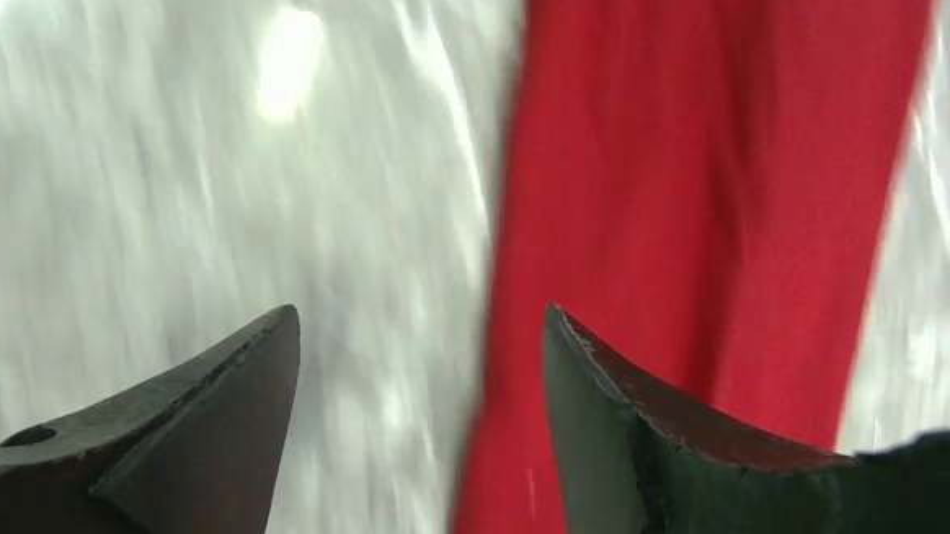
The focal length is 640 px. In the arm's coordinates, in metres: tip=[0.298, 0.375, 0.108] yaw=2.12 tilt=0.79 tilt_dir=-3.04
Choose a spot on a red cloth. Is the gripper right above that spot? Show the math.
Red cloth: pixel (730, 5)
Where the gripper would land: (325, 252)
Offset right in the picture ≈ 0.182 m
Offset up in the picture ≈ 0.098 m
Picture right, in the arm's axes = (cos(yaw), sin(yaw)) = (cos(2.12), sin(2.12)) = (-0.522, 0.853)
Picture up, in the arm's axes = (-sin(yaw), cos(yaw)) = (-0.853, -0.522)
Move = offset right × picture right + offset up × picture up = 0.182 × (-0.522, 0.853) + 0.098 × (-0.853, -0.522) = (-0.179, 0.104) m
Goal = tip + move = (0.298, 0.375) + (-0.179, 0.104) = (0.119, 0.479) m
Distance to move = √((-0.179)² + 0.104²) = 0.207 m
Lined up (within 0.02 m)? 0.207 ≥ 0.02, so no
